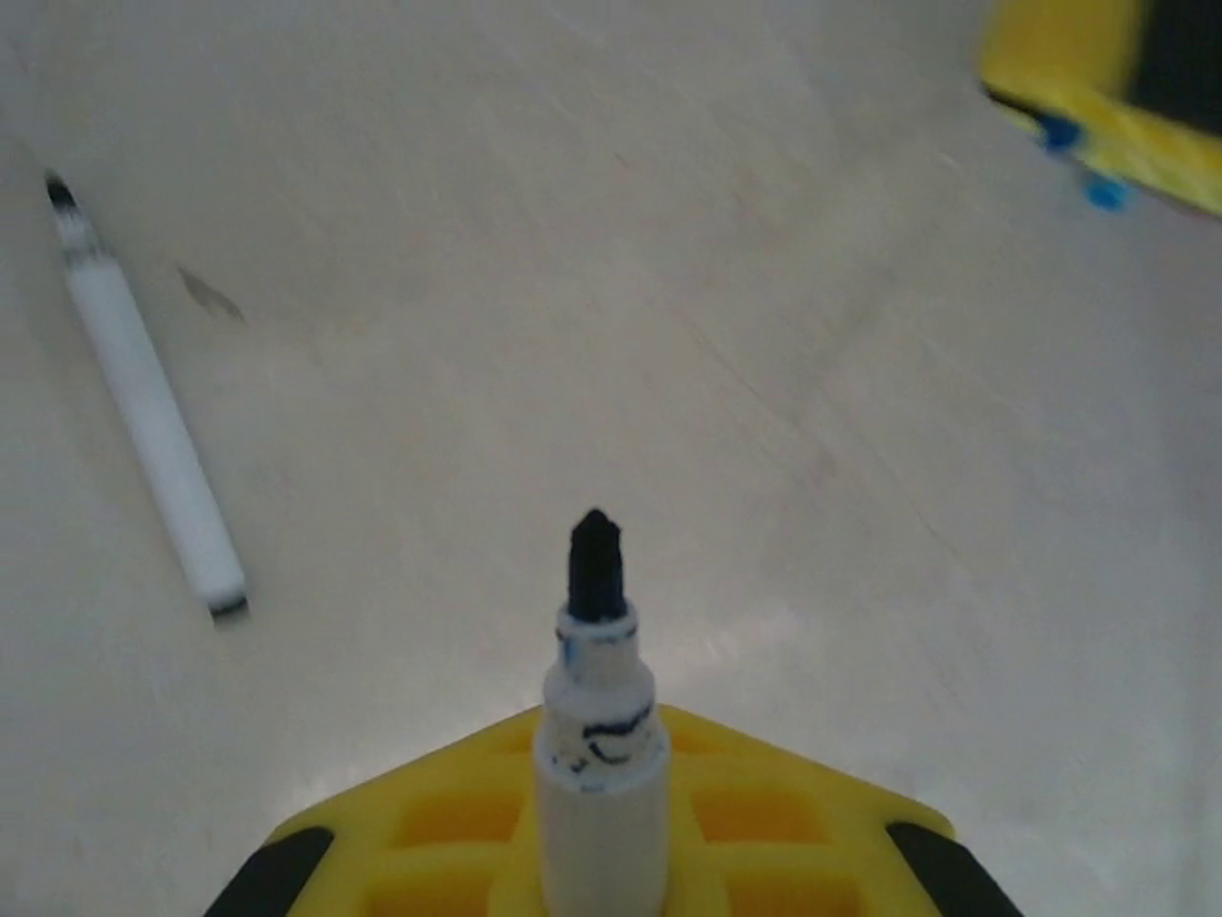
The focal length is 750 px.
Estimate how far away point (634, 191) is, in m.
0.170
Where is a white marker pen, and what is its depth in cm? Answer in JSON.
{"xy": [604, 671], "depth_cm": 5.3}
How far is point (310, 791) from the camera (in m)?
0.172
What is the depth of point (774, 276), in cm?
18.4
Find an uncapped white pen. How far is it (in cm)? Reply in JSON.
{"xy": [149, 411], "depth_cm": 14.5}
